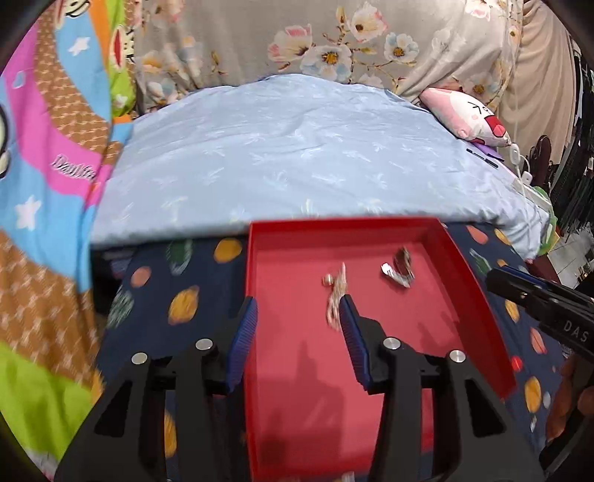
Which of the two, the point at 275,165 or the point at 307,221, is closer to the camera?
the point at 307,221

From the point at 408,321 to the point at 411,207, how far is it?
6.54 inches

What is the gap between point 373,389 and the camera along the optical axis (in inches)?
2.41

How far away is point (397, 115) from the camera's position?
0.703 meters

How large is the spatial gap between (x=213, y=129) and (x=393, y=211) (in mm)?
431

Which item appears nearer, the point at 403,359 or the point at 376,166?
the point at 403,359

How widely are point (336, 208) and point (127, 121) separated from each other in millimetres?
661

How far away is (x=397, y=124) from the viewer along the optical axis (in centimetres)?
61.2

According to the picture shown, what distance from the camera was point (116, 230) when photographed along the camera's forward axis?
0.243 m

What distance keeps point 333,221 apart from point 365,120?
1.637 ft

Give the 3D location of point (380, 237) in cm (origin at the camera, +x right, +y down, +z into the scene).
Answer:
(10.5, -0.5, 27.4)

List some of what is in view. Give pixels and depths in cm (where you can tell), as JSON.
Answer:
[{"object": "linked bracelet", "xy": [398, 268]}, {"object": "twisted chain", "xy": [336, 293]}, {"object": "shallow red tray", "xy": [471, 281], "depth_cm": 19.8}, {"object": "light blue quilt", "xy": [297, 148], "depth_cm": 39.8}]

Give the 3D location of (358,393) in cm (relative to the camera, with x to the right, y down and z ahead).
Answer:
(5.5, 13.7, 16.7)

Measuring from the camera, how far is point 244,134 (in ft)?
1.446

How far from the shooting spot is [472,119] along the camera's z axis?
23.64 inches

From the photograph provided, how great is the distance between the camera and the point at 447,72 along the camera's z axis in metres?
0.656

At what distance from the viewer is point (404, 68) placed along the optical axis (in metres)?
0.722

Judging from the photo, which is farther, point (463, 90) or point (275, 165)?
point (463, 90)
